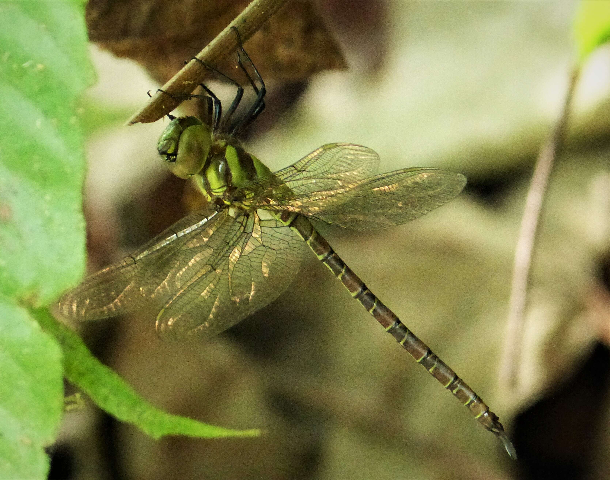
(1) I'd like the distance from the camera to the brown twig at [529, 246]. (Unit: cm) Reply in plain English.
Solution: The z-distance from the camera to the brown twig at [529, 246] is 15.5 centimeters.
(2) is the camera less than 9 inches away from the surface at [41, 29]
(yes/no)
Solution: Yes
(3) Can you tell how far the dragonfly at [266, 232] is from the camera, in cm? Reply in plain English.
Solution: The dragonfly at [266, 232] sits 13.4 centimeters from the camera.
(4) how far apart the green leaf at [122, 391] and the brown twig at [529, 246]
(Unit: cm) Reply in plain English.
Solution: The straight-line distance between the green leaf at [122, 391] and the brown twig at [529, 246] is 7.9 centimeters.
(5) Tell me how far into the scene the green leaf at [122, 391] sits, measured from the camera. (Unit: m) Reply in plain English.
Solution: The range from the camera to the green leaf at [122, 391] is 0.112 meters.
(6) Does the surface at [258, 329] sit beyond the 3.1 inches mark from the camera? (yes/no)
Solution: Yes
